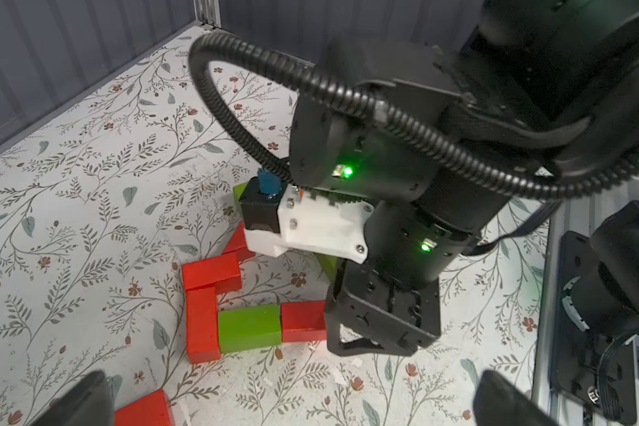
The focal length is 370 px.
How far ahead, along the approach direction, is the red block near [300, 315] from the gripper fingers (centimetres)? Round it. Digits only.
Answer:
21
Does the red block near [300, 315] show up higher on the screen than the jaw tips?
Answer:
yes
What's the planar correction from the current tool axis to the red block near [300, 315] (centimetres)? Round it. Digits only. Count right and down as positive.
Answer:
(1, 19)
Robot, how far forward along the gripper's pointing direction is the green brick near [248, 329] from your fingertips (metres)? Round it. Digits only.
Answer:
0.20
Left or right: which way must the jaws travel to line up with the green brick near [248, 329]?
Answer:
left
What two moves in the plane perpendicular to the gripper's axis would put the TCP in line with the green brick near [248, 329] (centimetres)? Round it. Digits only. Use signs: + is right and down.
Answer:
(-4, 20)
